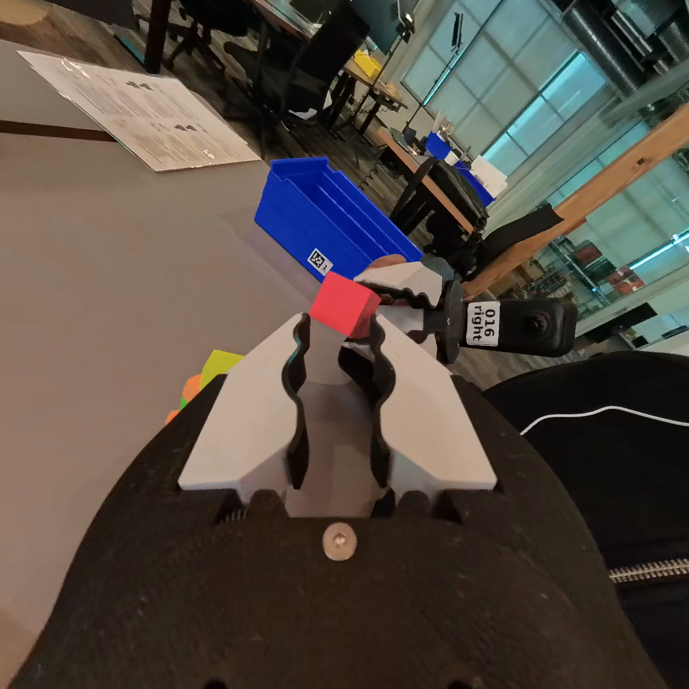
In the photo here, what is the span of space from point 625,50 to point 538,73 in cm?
132.1

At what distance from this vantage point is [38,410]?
21.3 cm

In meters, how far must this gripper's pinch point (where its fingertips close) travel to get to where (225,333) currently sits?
0.238

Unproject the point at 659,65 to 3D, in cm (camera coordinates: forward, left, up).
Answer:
(351.5, -382.5, 339.7)

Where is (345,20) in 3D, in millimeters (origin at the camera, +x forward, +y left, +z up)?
(1564, -7, 1754)

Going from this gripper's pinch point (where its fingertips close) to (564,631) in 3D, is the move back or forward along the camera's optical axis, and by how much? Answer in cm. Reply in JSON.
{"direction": "back", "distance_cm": 11.2}

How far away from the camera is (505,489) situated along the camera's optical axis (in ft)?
0.205

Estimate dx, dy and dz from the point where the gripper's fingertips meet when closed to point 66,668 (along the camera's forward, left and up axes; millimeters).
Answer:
(-114, 38, -58)

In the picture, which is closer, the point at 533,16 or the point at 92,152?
the point at 92,152

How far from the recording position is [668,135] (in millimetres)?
1801

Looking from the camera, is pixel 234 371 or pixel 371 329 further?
pixel 371 329

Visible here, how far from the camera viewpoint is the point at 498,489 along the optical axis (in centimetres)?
6.3

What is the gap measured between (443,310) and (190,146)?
537mm

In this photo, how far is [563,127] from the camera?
16.032ft

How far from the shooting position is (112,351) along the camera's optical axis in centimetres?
26.2

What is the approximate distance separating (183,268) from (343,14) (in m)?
2.011

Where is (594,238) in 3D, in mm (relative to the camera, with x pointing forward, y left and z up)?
(4915, -4244, 1803)

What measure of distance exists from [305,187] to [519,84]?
6.773 meters

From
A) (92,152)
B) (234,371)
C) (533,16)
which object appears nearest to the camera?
(234,371)

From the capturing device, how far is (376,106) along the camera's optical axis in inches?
160.60

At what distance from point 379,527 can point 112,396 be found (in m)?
0.279

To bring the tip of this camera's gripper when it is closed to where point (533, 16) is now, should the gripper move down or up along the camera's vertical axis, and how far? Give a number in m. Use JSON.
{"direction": "up", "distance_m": 5.137}

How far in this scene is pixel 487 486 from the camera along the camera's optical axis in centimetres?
6.3

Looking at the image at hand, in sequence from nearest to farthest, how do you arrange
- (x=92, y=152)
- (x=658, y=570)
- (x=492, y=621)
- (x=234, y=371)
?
(x=492, y=621), (x=234, y=371), (x=658, y=570), (x=92, y=152)

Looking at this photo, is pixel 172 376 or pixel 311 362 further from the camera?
pixel 311 362

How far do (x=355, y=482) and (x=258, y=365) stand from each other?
11.44 inches

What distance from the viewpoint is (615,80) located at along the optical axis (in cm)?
402.7
